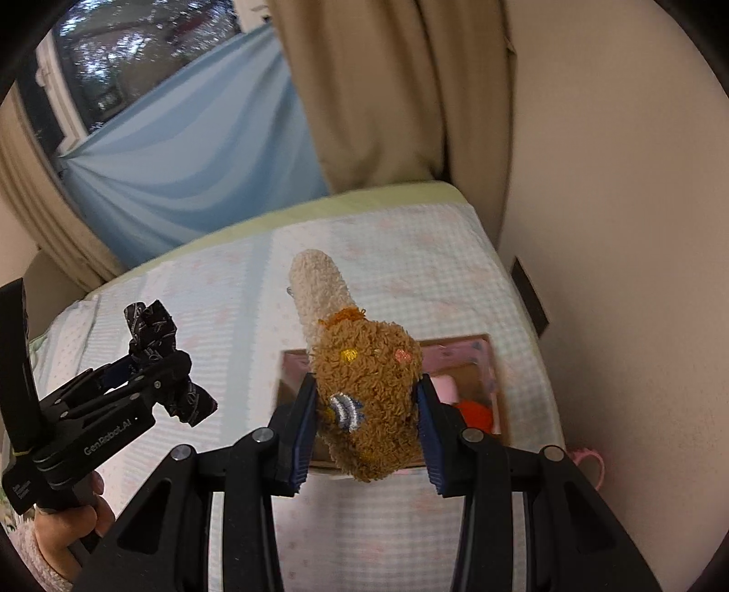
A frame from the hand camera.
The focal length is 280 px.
Can you measure the spot at (150,372) to the spot at (269,369) in cm? Digits only.

37.8

What is the depth value of the spot at (469,114) in cm? Digits only.

54.8

Estimate the camera's range to the spot at (150,372). I need it in cm. Digits only.

14.0

Which is nearer in depth, the spot at (535,356) or the spot at (355,507)?

spot at (355,507)

